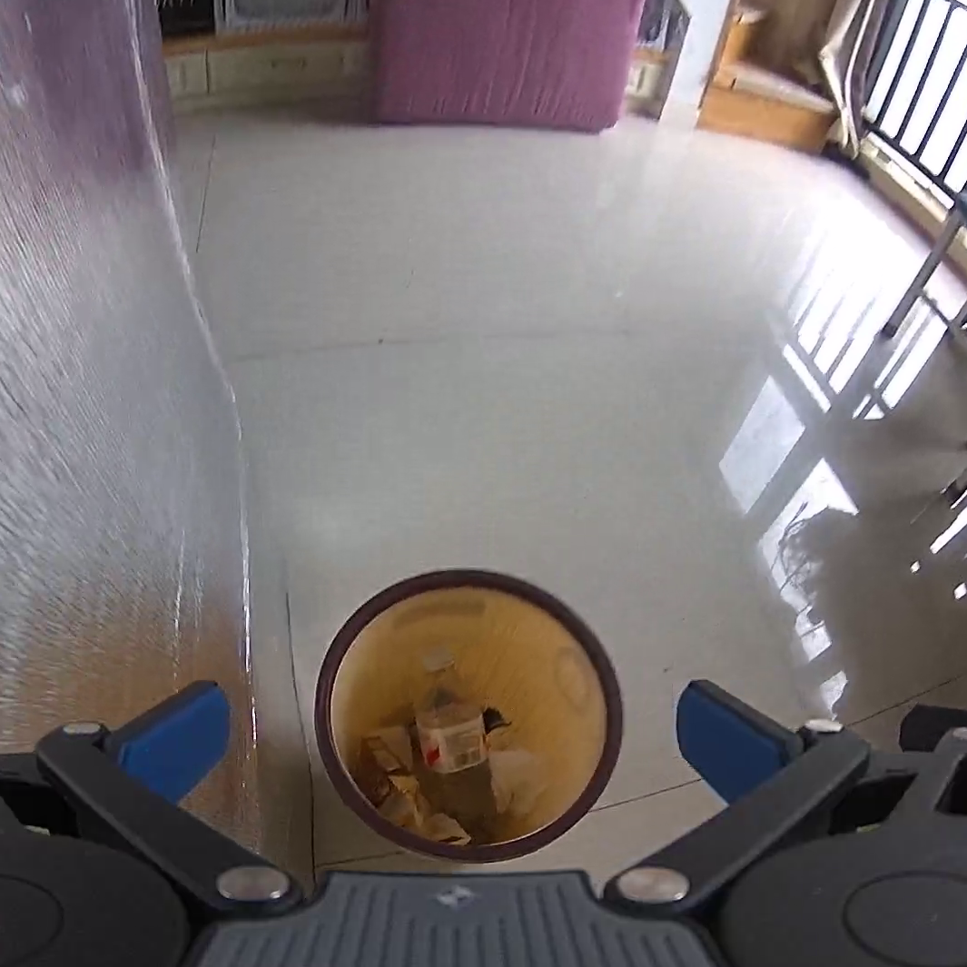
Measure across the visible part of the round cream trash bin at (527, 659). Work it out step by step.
Physical span ~ 24.7 cm
Edge pixels: (317, 690), (619, 741)
Span in pixels = sqrt((619 - 317)**2 + (741 - 690)**2) = 306 px
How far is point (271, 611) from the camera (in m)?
0.821
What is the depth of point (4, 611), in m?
0.155
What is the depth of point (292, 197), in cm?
137.2
